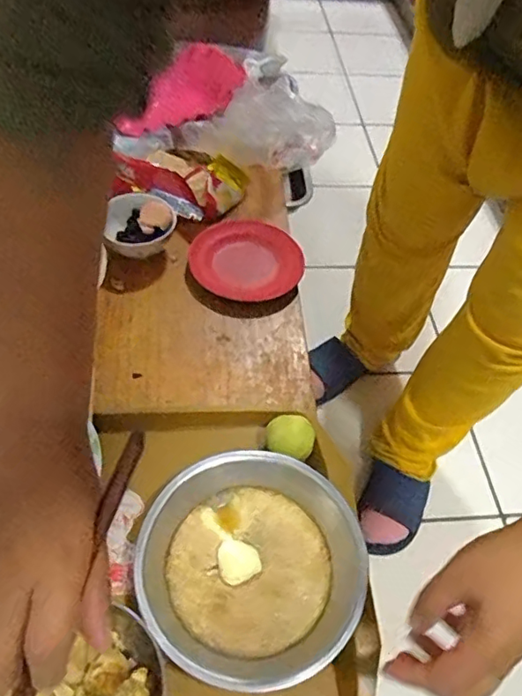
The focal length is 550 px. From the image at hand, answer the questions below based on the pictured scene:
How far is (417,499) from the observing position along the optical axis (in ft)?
3.079

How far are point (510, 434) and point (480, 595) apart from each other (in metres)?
0.934

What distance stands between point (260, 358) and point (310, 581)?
0.850ft

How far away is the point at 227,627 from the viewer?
0.447 m

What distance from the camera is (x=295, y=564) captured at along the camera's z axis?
0.487 m

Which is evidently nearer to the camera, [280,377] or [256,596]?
[256,596]

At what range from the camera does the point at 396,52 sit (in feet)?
7.197

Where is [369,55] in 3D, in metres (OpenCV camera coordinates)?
(0.426, -1.145, 2.186)

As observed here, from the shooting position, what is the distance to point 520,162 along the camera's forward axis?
58.6 centimetres

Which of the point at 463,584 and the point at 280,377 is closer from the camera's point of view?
the point at 463,584

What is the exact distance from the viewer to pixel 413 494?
3.091 feet

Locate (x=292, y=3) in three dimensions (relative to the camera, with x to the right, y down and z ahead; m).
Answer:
(0.117, -1.288, 2.091)

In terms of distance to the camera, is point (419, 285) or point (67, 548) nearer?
point (67, 548)

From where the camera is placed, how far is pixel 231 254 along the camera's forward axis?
736 millimetres

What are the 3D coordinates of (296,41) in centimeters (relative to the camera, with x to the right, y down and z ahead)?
(13.6, -116.6, 212.5)

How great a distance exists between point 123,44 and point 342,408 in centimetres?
86.9

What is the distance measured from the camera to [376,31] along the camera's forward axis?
7.158 feet

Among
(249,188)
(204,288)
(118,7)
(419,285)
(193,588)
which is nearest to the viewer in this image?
(118,7)

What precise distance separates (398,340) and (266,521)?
594mm

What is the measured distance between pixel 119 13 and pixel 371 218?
56.3 cm

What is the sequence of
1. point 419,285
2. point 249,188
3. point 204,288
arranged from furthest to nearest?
point 419,285 > point 249,188 > point 204,288

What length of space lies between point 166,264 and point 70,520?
48.0 centimetres

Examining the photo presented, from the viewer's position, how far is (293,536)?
0.504 meters
